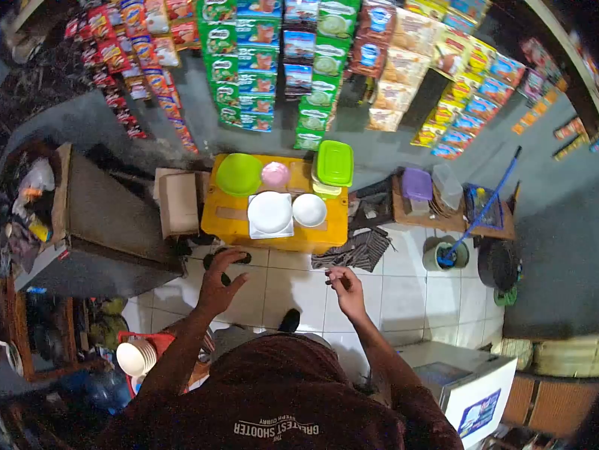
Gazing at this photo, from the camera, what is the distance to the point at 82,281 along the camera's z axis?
3.287 ft

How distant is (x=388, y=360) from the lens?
44.0cm

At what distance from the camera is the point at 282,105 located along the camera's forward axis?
0.90m

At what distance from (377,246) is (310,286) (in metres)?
0.57

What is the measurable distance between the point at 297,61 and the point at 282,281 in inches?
51.23

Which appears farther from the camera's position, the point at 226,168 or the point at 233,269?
the point at 233,269

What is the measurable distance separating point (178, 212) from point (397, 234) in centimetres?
155.8

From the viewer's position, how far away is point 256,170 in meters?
1.14

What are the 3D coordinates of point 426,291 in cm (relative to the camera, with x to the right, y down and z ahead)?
(101.0, 50.8, 155.9)

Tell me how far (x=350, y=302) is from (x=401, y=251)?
1302 millimetres

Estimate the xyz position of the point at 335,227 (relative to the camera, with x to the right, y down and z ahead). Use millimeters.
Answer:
(179, 11, 1130)

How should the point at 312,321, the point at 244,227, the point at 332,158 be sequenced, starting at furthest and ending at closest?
1. the point at 312,321
2. the point at 244,227
3. the point at 332,158

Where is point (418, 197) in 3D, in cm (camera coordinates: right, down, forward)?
(62.7, -14.4, 108.8)

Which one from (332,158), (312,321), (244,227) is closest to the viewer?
(332,158)

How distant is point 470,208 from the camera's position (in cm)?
117.2

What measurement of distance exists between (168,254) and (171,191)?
16.62 inches

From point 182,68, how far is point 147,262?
1242mm

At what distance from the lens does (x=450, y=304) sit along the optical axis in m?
1.55

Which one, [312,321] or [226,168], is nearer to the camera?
[226,168]

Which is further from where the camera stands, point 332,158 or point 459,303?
point 459,303

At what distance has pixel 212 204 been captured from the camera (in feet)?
3.62

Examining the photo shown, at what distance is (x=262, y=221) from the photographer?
1033 mm

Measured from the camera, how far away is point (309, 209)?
42.20 inches
